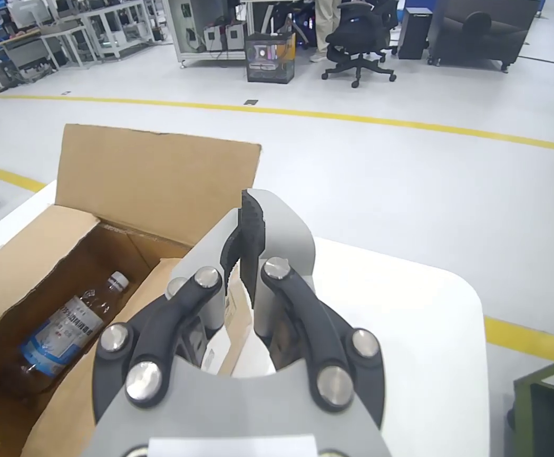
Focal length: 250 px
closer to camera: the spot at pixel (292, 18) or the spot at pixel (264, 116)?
That's the spot at pixel (264, 116).

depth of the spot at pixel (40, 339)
I'd say 0.30 metres.

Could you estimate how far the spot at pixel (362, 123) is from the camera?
1.90 metres from the camera.

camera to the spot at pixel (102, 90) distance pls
The camera is 2.69 metres from the spot at pixel (102, 90).

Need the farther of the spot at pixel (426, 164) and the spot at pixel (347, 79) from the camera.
Probably the spot at pixel (347, 79).

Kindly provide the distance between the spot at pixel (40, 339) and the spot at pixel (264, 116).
Around 2.05 metres, point to point.

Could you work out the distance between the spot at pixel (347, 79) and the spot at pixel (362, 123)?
Looks like 0.88 metres.

